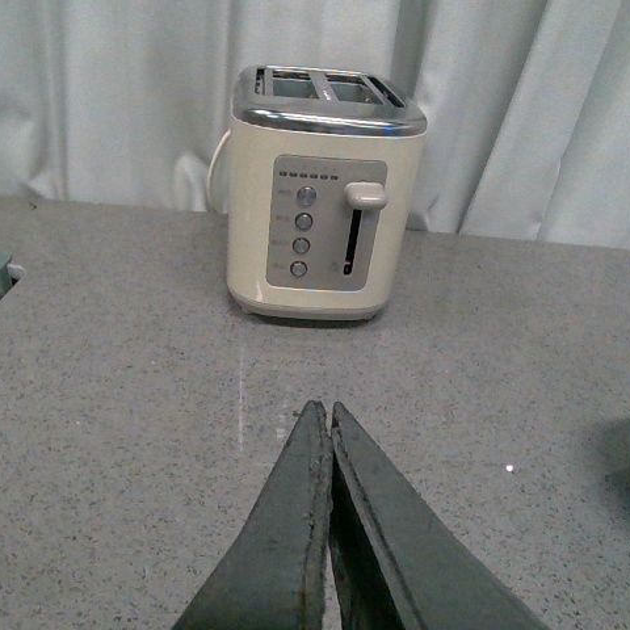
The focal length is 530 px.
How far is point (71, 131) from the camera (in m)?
0.65
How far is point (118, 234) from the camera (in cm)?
62.6
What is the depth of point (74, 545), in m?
0.28
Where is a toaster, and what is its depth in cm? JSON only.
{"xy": [326, 141], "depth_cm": 38.0}
